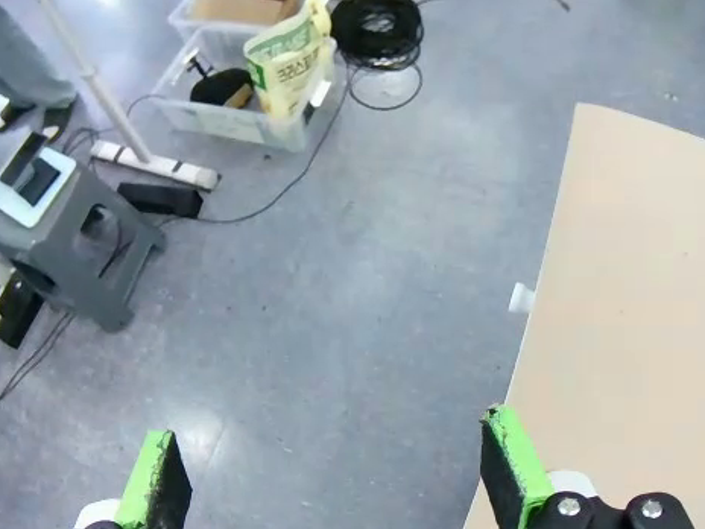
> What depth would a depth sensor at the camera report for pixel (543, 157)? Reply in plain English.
Depth: 1.58 metres.
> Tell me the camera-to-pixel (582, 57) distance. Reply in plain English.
Close to 1.75 metres.
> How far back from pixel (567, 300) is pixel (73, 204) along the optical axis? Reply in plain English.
Looks like 0.85 metres.
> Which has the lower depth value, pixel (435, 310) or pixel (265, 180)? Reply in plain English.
pixel (435, 310)
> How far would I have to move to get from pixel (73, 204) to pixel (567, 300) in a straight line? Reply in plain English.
Straight line: 1.25 metres.
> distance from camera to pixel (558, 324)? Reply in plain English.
Close to 0.43 metres.
